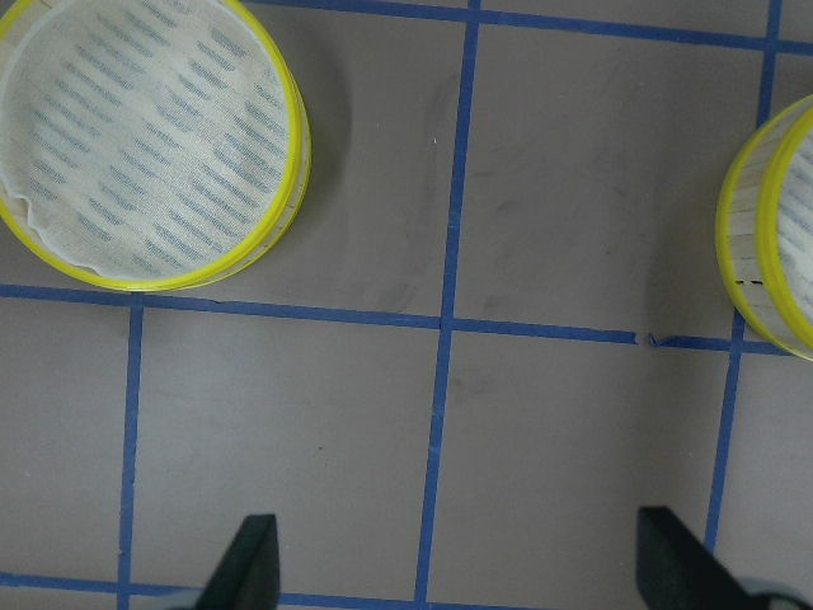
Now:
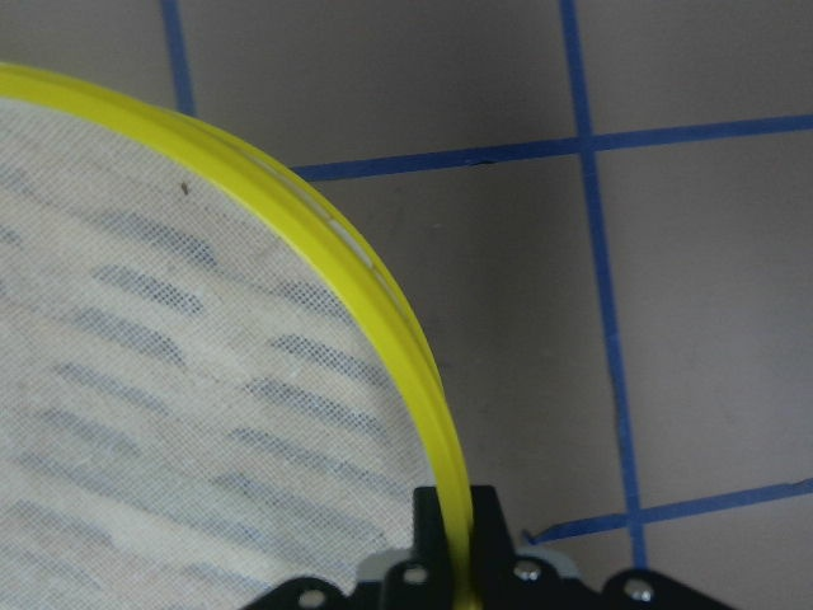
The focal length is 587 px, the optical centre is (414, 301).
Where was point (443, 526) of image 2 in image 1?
on the gripper
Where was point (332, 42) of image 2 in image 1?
out of view
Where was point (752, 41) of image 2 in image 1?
out of view
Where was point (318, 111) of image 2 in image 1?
out of view
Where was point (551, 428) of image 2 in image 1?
[689, 261]
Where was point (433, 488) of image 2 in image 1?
moved
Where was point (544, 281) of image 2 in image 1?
[712, 146]
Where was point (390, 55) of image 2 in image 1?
out of view
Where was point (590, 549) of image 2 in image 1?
[694, 361]
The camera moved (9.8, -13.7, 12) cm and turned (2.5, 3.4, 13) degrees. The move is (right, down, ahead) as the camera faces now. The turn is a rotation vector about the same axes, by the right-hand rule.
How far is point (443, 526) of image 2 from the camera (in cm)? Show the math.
In image 1: it moves with the camera, so can't triangulate
Depth ~ 12.8 cm
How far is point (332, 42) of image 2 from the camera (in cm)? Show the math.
In image 1: out of view, so can't triangulate
Depth ~ 34.6 cm
